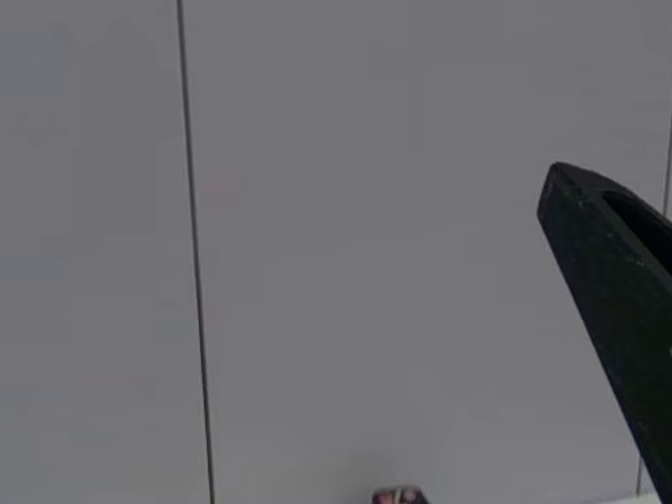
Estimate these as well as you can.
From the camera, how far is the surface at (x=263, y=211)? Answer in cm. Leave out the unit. 64
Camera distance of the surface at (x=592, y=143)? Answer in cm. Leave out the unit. 72
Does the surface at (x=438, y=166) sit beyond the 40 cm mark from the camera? Yes
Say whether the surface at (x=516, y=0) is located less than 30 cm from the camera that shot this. No
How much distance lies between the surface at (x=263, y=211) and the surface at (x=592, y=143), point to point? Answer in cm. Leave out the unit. 27
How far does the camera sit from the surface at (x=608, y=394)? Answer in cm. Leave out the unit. 82
